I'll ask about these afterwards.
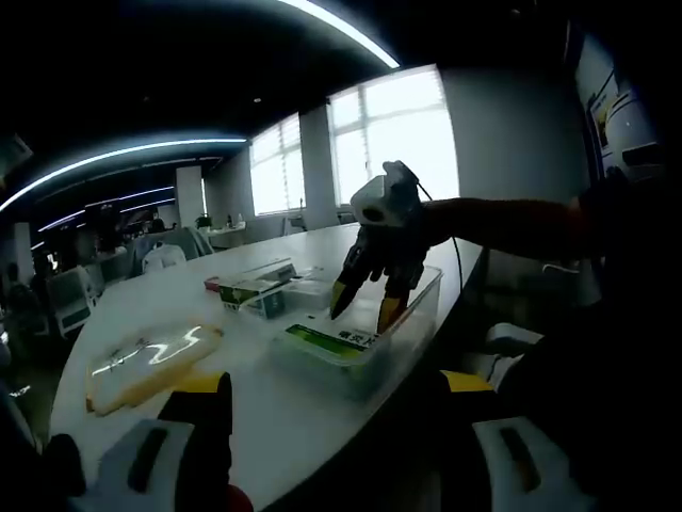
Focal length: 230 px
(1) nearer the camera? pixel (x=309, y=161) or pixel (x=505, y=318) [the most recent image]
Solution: pixel (x=505, y=318)
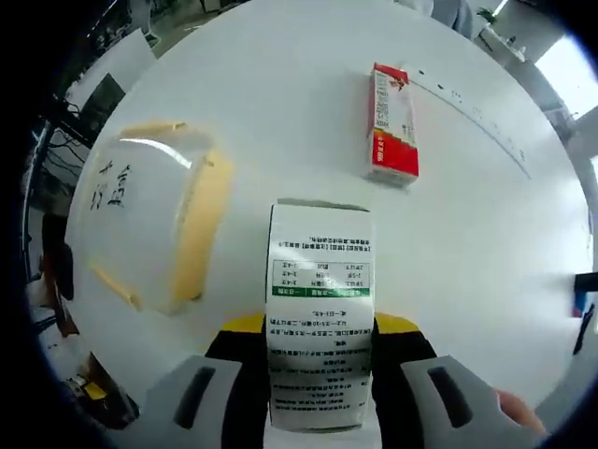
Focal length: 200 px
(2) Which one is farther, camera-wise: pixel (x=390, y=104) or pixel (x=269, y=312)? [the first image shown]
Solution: pixel (x=390, y=104)
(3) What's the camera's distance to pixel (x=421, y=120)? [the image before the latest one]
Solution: roughly 2.01 meters
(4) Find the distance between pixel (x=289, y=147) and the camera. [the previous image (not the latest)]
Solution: roughly 3.43 meters
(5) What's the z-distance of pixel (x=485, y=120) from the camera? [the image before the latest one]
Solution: roughly 1.53 meters
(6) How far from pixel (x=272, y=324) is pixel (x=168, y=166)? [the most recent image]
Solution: roughly 0.15 meters
